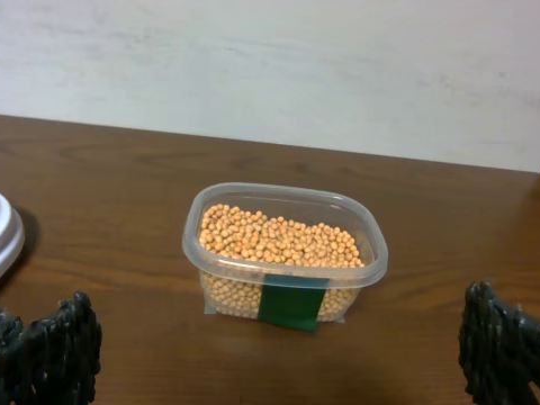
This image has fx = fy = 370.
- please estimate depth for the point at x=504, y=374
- approximately 7.2 cm
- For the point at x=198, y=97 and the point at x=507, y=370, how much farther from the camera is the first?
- approximately 50.2 cm
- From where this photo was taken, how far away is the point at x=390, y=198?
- approximately 50.4 cm
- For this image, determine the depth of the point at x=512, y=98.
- approximately 58.7 cm
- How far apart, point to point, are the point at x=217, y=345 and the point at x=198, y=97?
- approximately 41.0 cm
